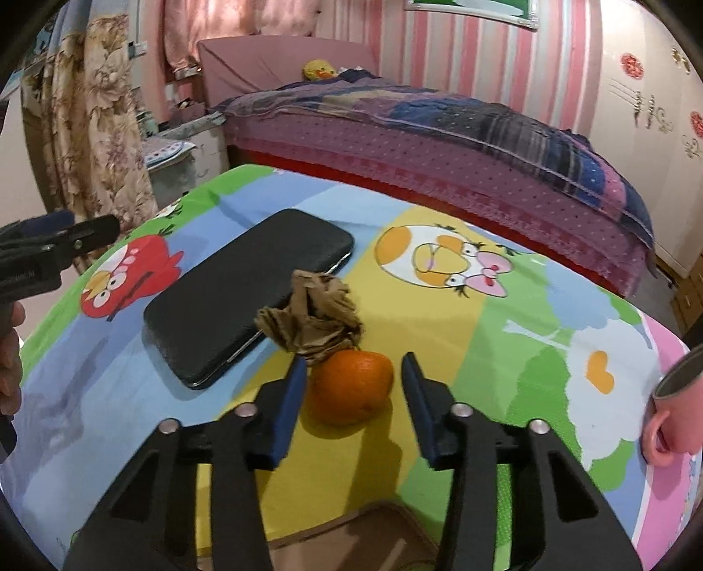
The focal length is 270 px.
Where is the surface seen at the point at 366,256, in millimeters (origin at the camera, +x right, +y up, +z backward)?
(10, 24, -201)

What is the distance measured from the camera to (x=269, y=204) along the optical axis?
0.258 m

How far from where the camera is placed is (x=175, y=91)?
1.057 metres

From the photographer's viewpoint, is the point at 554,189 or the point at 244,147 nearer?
the point at 554,189

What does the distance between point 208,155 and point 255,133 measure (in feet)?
1.129

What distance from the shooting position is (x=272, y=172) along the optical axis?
32.3 cm

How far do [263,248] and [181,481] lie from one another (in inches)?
6.37

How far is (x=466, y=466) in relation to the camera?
0.168ft

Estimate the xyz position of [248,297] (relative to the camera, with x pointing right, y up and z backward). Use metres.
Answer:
(-0.063, -0.005, -0.157)

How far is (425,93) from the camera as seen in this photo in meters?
1.355

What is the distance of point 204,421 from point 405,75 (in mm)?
3130

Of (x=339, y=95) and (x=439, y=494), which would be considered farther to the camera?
(x=339, y=95)

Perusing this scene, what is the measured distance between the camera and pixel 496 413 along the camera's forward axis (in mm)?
120

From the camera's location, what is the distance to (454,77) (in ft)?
6.236

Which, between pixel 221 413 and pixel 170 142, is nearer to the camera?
pixel 221 413

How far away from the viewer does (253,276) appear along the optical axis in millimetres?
168

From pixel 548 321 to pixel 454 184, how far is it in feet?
2.493

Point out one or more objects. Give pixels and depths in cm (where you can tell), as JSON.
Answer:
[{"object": "orange", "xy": [351, 386], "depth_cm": 11.3}, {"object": "crumpled brown paper", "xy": [312, 316], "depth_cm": 12.7}, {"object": "black case", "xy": [246, 294], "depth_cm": 15.8}, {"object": "pink mug", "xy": [676, 413]}]
